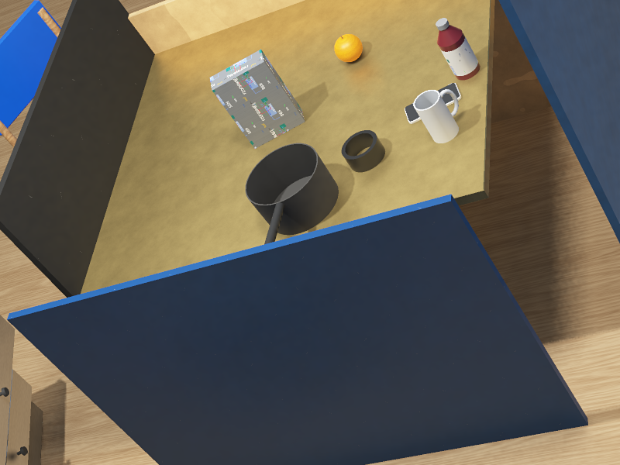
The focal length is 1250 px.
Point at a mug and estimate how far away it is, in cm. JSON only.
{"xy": [437, 115], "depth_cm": 290.8}
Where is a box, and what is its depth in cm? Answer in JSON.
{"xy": [257, 99], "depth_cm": 322.8}
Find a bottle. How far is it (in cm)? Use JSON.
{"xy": [456, 50], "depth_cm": 302.2}
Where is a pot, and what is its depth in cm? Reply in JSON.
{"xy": [286, 181], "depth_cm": 313.3}
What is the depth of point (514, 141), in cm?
387.1
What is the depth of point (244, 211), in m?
3.17
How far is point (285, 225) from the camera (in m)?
2.99
